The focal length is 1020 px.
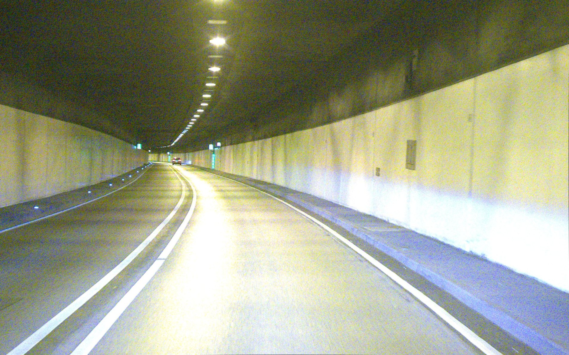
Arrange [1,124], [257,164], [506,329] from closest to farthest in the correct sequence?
[506,329] → [1,124] → [257,164]

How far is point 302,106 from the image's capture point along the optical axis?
47494 millimetres

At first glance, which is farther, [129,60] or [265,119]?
[265,119]

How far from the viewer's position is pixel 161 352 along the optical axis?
787 cm

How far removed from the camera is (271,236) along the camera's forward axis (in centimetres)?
2008

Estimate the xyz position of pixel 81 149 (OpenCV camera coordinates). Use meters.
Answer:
(-8.19, -0.98, 41.48)

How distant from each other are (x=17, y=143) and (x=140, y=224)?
6835 millimetres

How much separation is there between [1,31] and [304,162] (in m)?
21.8

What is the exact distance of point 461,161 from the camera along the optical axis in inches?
642

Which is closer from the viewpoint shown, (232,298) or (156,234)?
(232,298)

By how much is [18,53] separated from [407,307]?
63.3ft

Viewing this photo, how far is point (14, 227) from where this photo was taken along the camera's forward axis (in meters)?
21.0

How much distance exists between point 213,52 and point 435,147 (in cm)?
1500

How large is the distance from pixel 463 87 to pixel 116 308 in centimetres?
826

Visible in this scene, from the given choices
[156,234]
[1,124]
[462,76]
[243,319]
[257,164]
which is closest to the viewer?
[243,319]

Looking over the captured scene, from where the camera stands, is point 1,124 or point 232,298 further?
point 1,124

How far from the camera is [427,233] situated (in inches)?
741

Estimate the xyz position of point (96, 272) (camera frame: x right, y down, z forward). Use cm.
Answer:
(-243, 128, 1325)

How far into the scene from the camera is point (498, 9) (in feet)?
46.8

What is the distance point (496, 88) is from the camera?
14179 millimetres

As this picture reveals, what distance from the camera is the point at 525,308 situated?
31.8 ft

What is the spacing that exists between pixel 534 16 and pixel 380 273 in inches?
153

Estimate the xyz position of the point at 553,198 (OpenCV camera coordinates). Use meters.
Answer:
(3.02, 0.27, 11.31)
